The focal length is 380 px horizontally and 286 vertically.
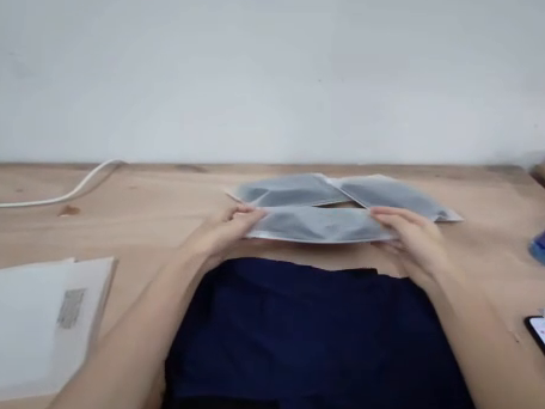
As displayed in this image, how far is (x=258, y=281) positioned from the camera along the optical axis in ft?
1.477

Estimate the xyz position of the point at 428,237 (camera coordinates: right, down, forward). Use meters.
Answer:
(0.160, 0.044, 0.383)

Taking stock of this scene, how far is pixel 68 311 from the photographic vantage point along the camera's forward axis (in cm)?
44.9

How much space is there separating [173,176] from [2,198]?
26.3cm

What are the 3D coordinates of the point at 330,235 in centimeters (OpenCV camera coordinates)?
(6.9, 4.8, 45.0)

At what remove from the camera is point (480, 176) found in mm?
669

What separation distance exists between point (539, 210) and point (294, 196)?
394mm

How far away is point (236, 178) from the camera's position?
65.6cm

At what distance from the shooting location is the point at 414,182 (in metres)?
0.642

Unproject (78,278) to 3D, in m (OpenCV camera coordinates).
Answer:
(-0.235, 0.118, 0.488)

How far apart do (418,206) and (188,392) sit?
40.6 centimetres

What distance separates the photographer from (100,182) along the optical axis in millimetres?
667

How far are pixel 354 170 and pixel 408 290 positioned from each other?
1.069ft

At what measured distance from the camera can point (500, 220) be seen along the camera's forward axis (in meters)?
0.567

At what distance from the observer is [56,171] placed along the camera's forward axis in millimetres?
692

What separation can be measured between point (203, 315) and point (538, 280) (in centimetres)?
40.3

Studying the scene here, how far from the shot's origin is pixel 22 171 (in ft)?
2.247

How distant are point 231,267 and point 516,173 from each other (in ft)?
1.879
